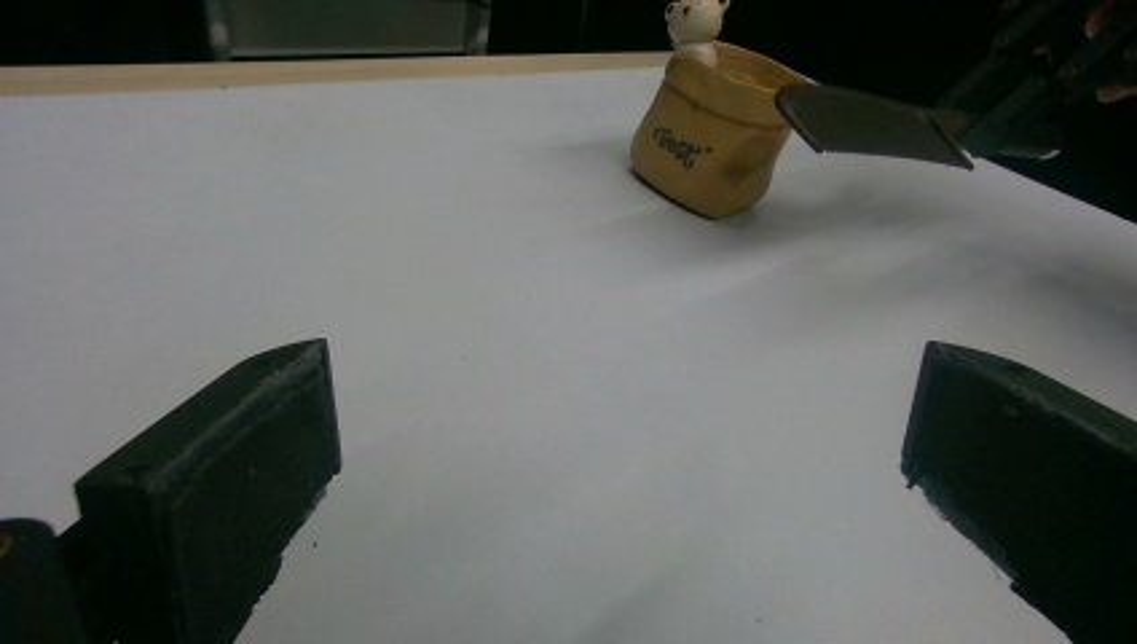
[request] The tan pouch width?
[A] 0.336 metres
[B] 0.074 metres
[C] 0.158 metres
[reply] B
[request] What distance separates the tan pouch from the camera?
[A] 0.171 metres
[B] 0.992 metres
[C] 0.307 metres
[D] 0.552 metres
[reply] C
